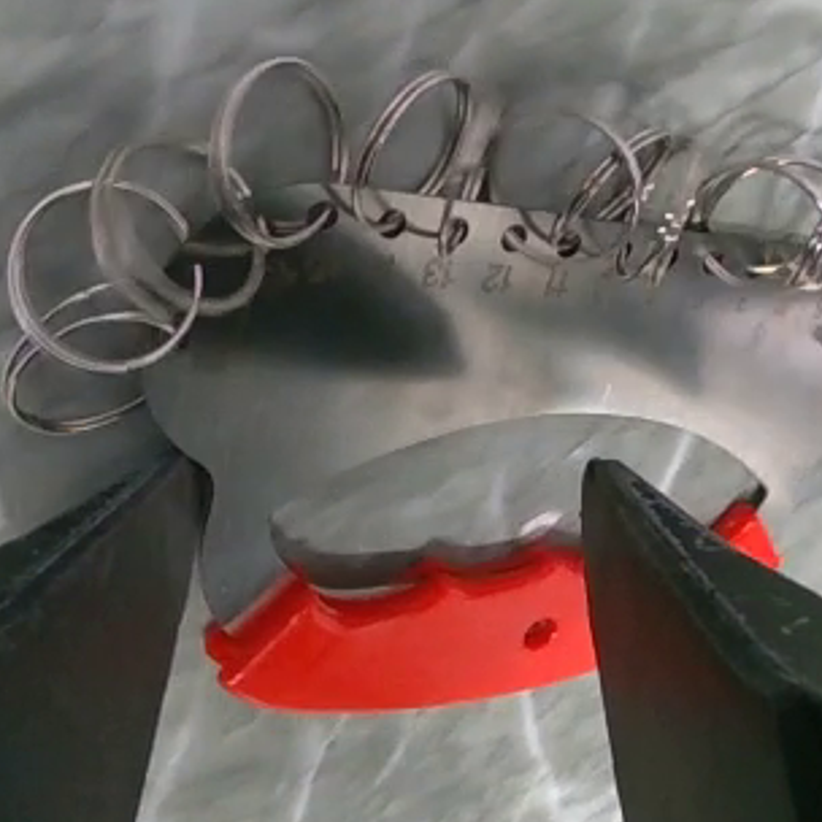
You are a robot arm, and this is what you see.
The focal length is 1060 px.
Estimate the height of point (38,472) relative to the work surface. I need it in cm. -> Approx. 0.0 centimetres.
